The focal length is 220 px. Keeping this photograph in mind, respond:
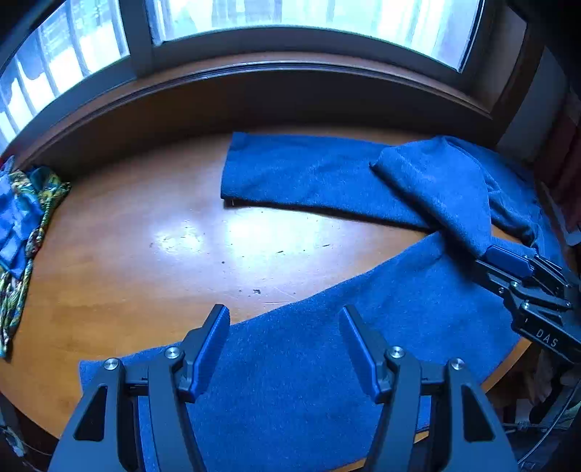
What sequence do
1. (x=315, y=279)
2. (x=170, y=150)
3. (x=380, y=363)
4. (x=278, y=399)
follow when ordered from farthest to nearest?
(x=170, y=150), (x=315, y=279), (x=278, y=399), (x=380, y=363)

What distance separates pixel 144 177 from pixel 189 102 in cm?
12.7

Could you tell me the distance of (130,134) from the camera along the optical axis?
10.23 inches

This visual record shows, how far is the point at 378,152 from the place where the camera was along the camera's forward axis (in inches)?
11.28

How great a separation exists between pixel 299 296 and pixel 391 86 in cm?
34.9

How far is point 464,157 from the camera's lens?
299mm

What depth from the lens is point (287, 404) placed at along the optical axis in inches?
5.76

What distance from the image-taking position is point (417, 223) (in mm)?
232

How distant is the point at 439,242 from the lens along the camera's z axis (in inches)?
8.39

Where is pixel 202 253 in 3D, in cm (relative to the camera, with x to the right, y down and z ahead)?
(-8.8, 0.8, 21.8)

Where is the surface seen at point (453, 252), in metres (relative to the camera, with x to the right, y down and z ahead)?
(0.196, 0.007, 0.211)

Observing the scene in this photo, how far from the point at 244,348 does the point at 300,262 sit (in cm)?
9.8

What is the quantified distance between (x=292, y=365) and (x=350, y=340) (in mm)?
84

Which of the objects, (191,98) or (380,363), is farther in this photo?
(191,98)

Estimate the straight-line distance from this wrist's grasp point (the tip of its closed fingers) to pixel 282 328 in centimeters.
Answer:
5.3

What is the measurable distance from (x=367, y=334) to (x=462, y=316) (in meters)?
0.180

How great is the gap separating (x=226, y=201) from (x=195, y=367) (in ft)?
0.676

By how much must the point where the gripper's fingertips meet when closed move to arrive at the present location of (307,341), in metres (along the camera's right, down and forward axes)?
(0.016, 0.043, 0.040)

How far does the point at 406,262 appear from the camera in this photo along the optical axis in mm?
203

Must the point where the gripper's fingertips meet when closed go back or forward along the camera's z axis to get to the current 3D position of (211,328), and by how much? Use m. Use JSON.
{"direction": "back", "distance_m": 0.036}

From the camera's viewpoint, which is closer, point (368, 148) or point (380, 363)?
point (380, 363)

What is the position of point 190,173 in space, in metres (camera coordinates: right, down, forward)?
(-0.131, -0.098, 0.268)

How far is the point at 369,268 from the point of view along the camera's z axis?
214mm

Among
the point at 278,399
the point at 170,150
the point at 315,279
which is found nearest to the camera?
the point at 278,399

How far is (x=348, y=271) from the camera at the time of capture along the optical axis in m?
0.213

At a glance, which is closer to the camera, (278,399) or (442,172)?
(278,399)

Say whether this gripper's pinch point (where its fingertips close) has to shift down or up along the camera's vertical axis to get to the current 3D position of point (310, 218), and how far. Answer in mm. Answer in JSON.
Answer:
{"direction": "up", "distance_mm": 65}
